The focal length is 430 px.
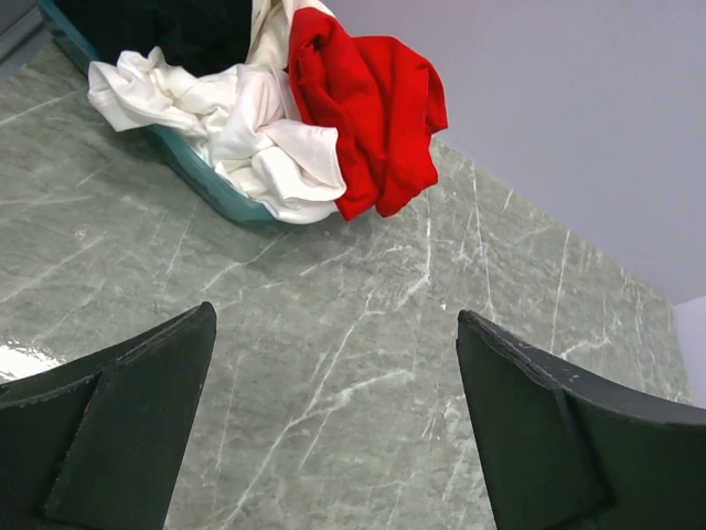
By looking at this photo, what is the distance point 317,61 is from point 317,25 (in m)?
0.02

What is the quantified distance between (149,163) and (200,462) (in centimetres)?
27.5

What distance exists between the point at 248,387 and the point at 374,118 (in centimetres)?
26.3

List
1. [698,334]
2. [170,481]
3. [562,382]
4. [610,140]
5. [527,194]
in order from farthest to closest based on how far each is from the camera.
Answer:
[698,334] → [527,194] → [610,140] → [170,481] → [562,382]

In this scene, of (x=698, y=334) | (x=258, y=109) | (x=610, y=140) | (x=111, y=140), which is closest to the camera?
(x=258, y=109)

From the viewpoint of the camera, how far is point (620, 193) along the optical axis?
28.01 inches

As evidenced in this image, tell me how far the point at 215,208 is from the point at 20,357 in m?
0.20

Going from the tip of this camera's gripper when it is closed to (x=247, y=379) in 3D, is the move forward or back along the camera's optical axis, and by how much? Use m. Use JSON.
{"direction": "forward", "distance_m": 0.234}

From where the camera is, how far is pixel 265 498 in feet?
1.16

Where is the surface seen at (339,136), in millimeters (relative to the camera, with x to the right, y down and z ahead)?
(-10, -112, 368)

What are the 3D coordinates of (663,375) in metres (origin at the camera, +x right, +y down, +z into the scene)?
(0.563, 0.195, 0.770)

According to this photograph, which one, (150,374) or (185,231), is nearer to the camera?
(150,374)

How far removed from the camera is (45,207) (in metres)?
0.35

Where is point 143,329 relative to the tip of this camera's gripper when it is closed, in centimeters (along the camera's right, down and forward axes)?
(-16.6, 3.3, 20.6)

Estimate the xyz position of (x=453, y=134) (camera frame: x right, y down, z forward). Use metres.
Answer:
(0.162, -0.211, 0.681)

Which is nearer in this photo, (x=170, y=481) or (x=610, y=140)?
(x=170, y=481)

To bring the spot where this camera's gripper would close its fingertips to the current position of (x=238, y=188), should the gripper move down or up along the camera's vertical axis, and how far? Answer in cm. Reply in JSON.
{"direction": "up", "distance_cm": 8.5}

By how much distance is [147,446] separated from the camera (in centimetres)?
10.2

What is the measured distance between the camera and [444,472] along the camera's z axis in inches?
17.78

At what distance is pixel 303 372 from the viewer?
41.4 cm

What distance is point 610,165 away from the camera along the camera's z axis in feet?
2.20

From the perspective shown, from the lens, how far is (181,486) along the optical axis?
1.069 ft

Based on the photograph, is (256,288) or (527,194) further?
(527,194)

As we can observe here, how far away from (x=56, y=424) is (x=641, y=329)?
937 millimetres

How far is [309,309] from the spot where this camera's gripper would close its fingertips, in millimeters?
298

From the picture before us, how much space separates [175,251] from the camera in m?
0.40

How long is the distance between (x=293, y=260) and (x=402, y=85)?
201mm
